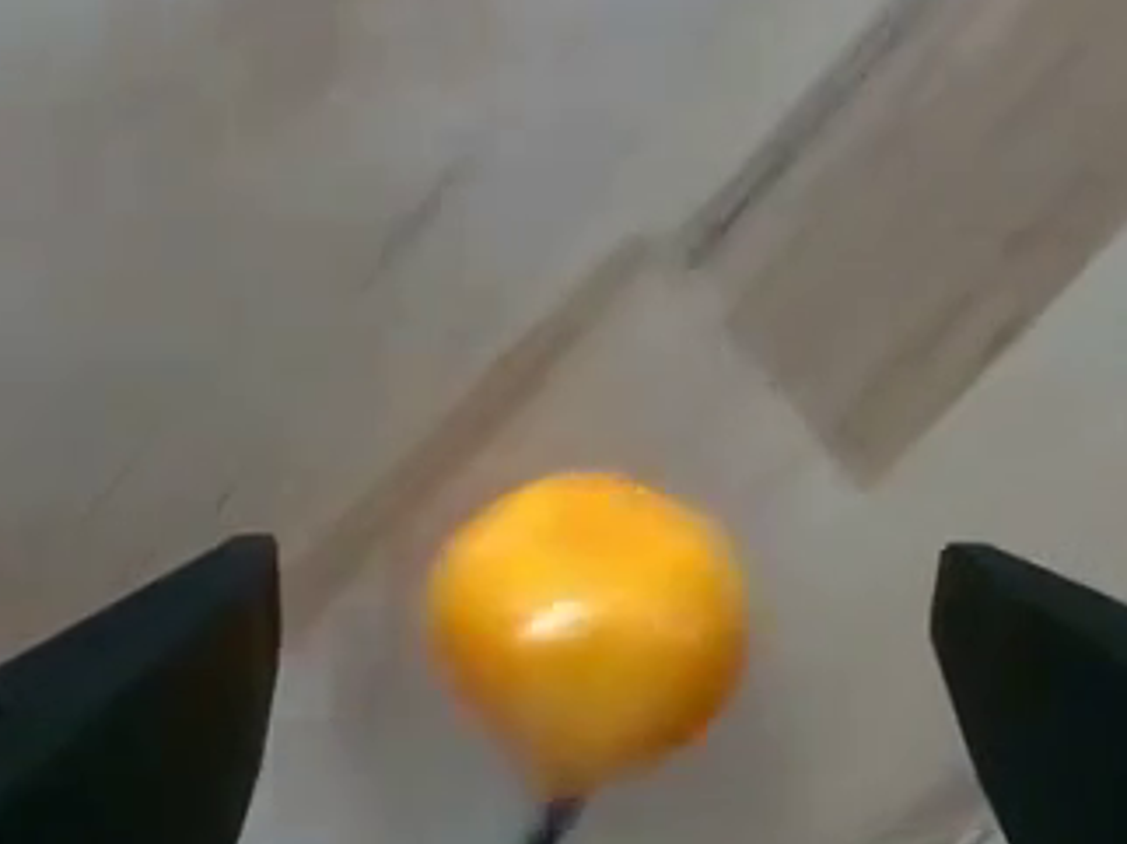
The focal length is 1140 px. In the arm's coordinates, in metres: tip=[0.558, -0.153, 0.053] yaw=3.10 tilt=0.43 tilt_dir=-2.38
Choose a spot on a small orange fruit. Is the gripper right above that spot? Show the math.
Small orange fruit: pixel (582, 625)
Where the gripper would land: (609, 603)
Offset right in the picture ~ -0.005 m
Offset up in the picture ~ -0.001 m
Picture right, in the arm's axes = (cos(yaw), sin(yaw)) = (cos(3.10), sin(3.10)) = (-0.999, 0.042)
Picture up, in the arm's axes = (-sin(yaw), cos(yaw)) = (-0.042, -0.999)
Move = offset right * picture right + offset up * picture up = -0.005 * (-0.999, 0.042) + (-0.001) * (-0.042, -0.999) = (0.005, 0.001) m
Target = tip + move = (0.558, -0.153) + (0.005, 0.001) = (0.563, -0.152) m
Distance to move = sqrt(0.005**2 + 0.001**2) = 0.005 m
Lined up (within 0.02 m)? 0.005 < 0.02, so yes
